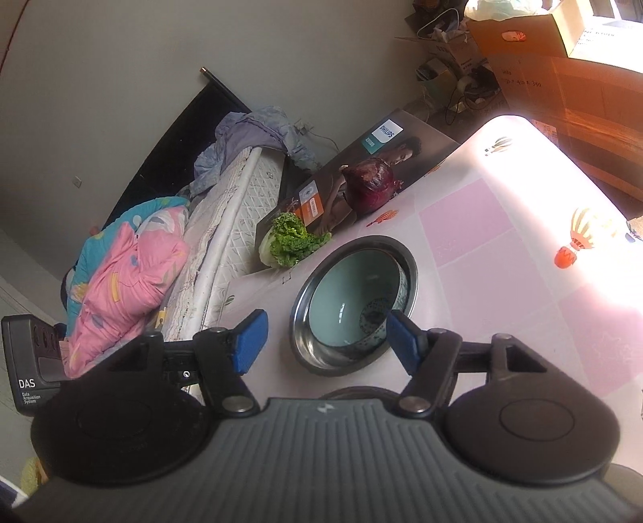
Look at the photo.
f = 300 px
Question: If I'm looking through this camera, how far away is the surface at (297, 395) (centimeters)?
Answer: 34 centimeters

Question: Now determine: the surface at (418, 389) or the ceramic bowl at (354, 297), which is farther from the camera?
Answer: the ceramic bowl at (354, 297)

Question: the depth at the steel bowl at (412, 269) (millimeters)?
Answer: 283 millimeters

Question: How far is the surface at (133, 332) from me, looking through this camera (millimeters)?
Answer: 801 millimeters

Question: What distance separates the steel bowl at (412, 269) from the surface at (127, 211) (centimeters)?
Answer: 131 centimeters

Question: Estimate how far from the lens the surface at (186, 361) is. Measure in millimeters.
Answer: 80 millimeters

